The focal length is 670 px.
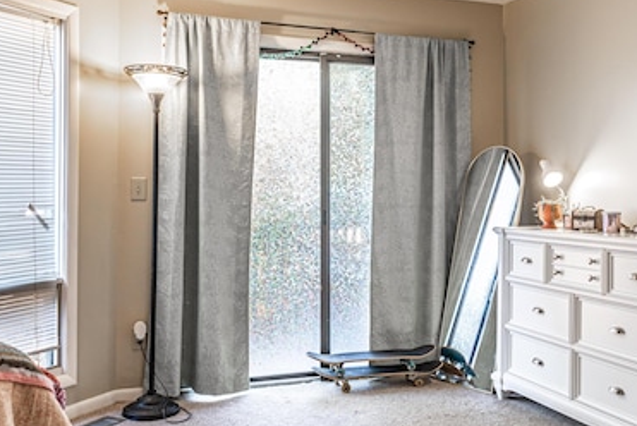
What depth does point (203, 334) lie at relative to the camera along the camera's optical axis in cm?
394

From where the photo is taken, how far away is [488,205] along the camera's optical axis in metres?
4.22

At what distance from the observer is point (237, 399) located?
393 cm

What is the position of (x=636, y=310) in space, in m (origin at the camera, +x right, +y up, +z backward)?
(1.39, -0.42, -2.82)

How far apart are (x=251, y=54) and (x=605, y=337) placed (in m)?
2.49

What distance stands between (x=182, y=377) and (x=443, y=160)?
2.07 metres

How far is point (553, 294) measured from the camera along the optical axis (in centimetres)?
333

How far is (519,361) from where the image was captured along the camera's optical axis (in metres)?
3.61

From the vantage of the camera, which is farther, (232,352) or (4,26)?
(232,352)

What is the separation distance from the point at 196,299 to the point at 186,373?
0.43 metres

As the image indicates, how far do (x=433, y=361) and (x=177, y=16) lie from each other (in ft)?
8.60

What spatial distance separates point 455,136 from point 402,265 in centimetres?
93

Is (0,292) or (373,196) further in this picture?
(373,196)

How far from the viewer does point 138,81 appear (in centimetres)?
356

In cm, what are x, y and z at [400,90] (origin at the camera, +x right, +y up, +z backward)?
(54, 80, -426)

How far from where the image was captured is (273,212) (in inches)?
166

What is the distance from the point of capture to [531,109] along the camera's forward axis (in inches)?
167

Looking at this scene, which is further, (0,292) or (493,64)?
(493,64)

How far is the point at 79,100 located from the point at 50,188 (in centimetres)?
49

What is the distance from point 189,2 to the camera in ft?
13.0

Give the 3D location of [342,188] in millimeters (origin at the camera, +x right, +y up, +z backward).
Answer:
(162, 164, -4324)
